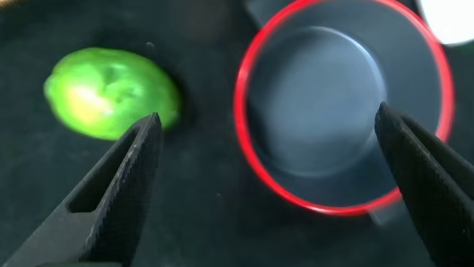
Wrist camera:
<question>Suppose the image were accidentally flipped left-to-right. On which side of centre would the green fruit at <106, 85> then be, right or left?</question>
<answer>right</answer>
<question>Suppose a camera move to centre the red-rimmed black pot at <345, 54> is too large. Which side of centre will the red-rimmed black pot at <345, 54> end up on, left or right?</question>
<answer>left</answer>
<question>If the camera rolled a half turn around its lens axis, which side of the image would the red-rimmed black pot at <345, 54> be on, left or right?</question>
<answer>left</answer>
